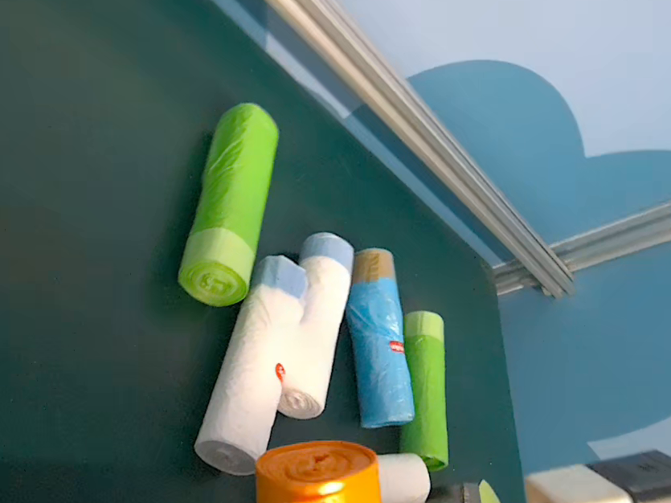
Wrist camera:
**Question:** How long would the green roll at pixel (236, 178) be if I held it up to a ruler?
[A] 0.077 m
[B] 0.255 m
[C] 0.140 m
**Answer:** [C]

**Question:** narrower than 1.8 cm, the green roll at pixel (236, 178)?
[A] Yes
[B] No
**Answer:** [B]

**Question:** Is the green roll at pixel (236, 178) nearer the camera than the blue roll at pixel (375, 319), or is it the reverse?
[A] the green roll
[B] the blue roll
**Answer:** [A]

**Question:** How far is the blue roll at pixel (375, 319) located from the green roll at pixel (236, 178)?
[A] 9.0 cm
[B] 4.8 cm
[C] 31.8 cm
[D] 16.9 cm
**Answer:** [D]

